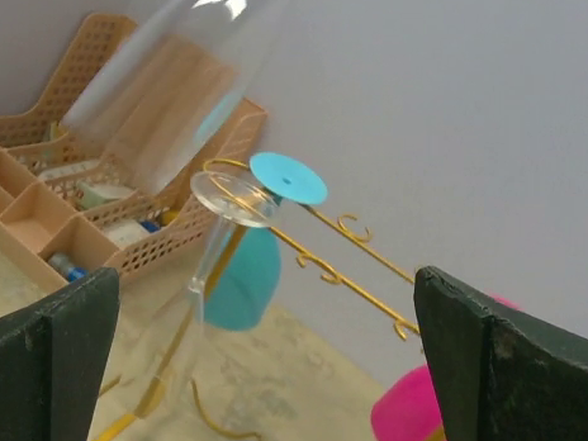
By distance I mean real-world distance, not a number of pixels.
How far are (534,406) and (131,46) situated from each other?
19.2 centimetres

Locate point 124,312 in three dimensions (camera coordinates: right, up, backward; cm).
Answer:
(-23.7, -12.9, -68.5)

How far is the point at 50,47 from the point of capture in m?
0.771

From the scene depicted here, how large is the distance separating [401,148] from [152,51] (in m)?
0.574

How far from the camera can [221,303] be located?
482mm

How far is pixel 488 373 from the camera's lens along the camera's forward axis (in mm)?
102

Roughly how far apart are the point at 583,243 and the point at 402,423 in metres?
0.384

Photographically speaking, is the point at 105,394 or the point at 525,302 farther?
the point at 525,302

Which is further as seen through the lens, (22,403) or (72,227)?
(72,227)

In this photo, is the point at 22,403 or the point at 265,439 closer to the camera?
the point at 22,403

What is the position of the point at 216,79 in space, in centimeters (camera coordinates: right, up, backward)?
(-3.4, 6.1, -21.3)

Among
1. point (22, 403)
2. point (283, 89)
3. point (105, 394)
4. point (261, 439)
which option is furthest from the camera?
point (283, 89)

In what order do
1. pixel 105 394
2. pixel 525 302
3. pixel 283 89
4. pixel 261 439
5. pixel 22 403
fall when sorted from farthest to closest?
pixel 283 89
pixel 525 302
pixel 261 439
pixel 105 394
pixel 22 403

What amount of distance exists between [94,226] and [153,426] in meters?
0.272

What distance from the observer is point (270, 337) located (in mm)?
790

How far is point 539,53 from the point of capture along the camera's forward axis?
2.095ft

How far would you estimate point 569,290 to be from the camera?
2.255ft

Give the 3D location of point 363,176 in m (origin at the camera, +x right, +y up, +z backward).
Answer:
(0.104, 0.066, -0.767)

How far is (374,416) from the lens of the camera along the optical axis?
49.6 centimetres

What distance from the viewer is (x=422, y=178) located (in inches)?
28.81

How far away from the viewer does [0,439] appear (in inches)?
3.23

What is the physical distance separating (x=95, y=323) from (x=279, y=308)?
2.455 ft

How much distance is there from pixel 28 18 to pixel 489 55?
65.2 cm
